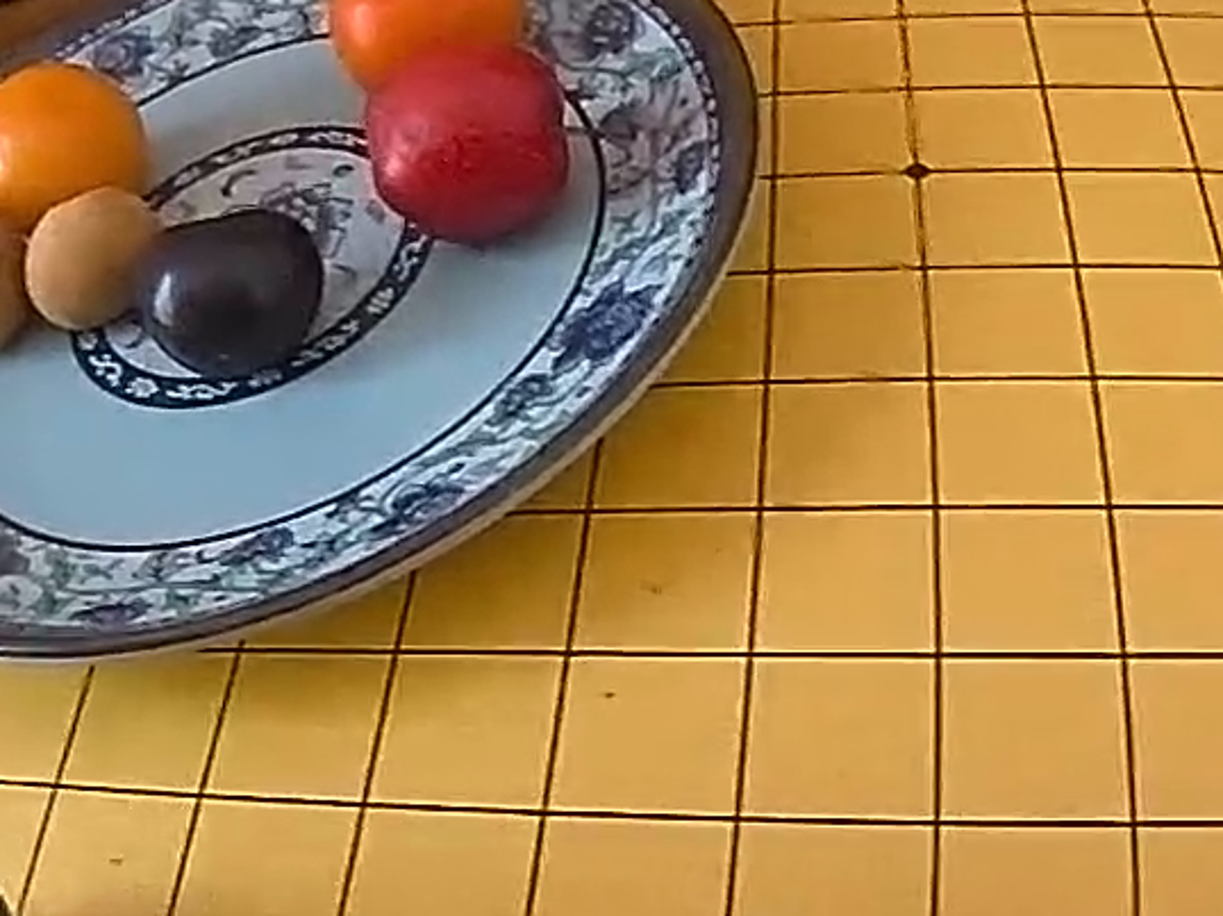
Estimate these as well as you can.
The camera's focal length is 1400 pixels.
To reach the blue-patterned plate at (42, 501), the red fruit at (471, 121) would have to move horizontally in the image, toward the left.
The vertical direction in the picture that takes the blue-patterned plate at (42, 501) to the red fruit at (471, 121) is up.
